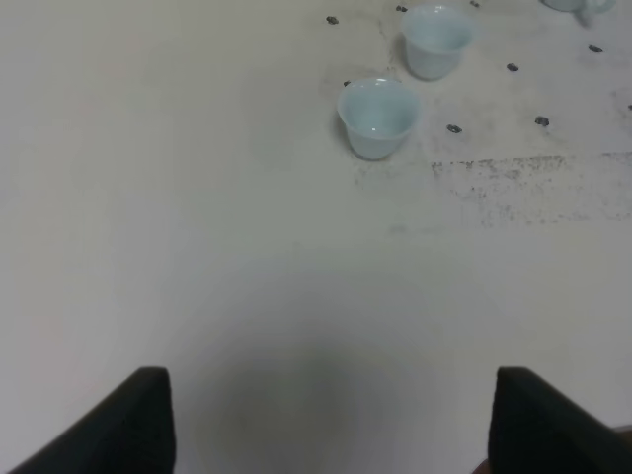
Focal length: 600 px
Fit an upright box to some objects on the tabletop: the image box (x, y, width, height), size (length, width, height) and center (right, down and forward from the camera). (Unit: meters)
- white porcelain cup: [338, 78, 82, 81]; [0.051, 0.048, 0.040]; [0.041, -0.077, 0.417] m

